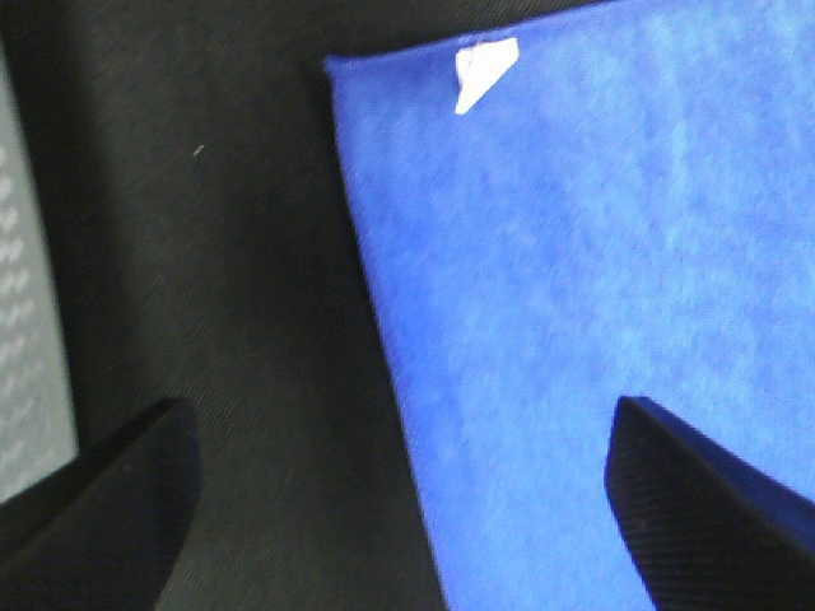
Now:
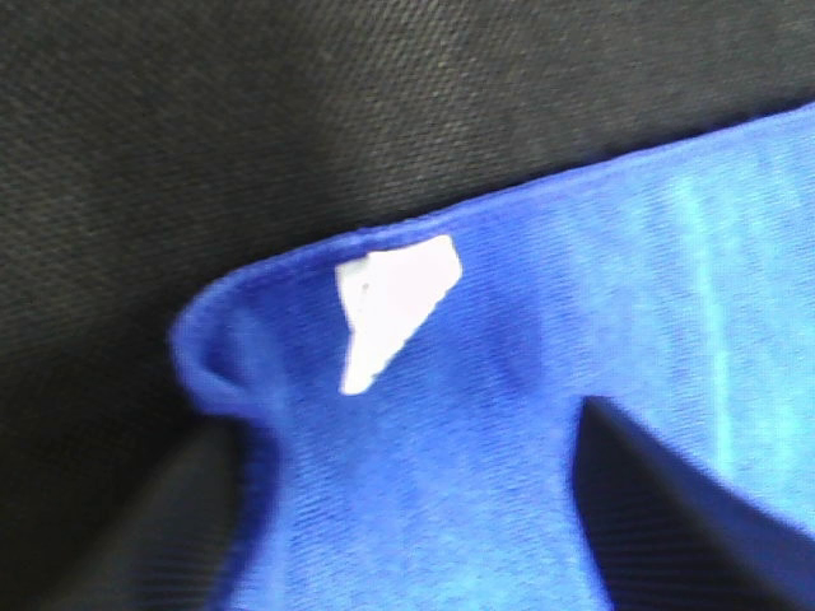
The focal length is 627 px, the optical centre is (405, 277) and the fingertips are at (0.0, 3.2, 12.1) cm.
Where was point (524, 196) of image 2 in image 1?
[559, 18]
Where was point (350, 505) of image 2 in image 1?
[454, 174]
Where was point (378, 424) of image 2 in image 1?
[471, 136]
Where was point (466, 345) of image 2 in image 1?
[520, 100]
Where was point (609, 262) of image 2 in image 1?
[608, 62]
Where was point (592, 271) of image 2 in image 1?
[597, 67]
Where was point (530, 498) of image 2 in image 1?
[552, 189]
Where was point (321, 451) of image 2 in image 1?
[441, 144]
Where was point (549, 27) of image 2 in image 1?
out of view
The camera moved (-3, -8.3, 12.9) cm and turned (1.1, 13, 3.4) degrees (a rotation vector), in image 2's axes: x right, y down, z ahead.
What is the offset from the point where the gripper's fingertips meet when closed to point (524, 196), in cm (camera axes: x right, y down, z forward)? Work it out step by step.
Same point in image 1: (559, 18)
Lens distortion: small
Without the rotation = (559, 18) rotated by (-1.1, -13, -3.4) degrees = (399, 34)
Disparity in y = 34 − 196 = -162 px
Pixels from centre = 34 − 277 = -243 px
Depth = (focal length × move down − pixels from centre × move ahead) / disparity = (627 × (-8.3) − (-243) × 12.9) / (-162) = (-5204.1 − (-3134.7)) / (-162) = -2069.4 / (-162) = 12.8 cm
Right of the camera = (x − centre x) × depth / focal length = (524 − 405) × 12.8 / 627 = 2.4 cm
Down from the camera = (y − centre y) × depth / focal length = (196 − 277) × 12.8 / 627 = -1.7 cm
From the fingertips = (right, down, depth) − fingertips = (2.4, -1.7, 12.8) − (0.0, 3.2, 12.1) = (2.4, -4.9, 0.7) cm
Would closing now pinch that exact spot? no
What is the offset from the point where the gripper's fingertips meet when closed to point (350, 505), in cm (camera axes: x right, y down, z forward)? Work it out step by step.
Same point in image 1: (454, 174)
Lens distortion: small
Without the rotation = (454, 174) rotated by (-1.1, -13, -3.4) degrees = (305, 187)
Disparity in y = 187 − 505 = -318 px
Pixels from centre = 187 − 277 = -90 px
Depth = (focal length × move down − pixels from centre × move ahead) / disparity = (627 × (-8.3) − (-90) × 12.9) / (-318) = (-5204.1 − (-1161)) / (-318) = -4043.1 / (-318) = 12.7 cm
Right of the camera = (x − centre x) × depth / focal length = (350 − 405) × 12.7 / 627 = -1.1 cm
Down from the camera = (y − centre y) × depth / focal length = (505 − 277) × 12.7 / 627 = 4.6 cm
From the fingertips = (right, down, depth) − fingertips = (-1.1, 4.6, 12.7) − (0.0, 3.2, 12.1) = (-1.1, 1.4, 0.6) cm
Would closing now pinch that exact spot? maybe
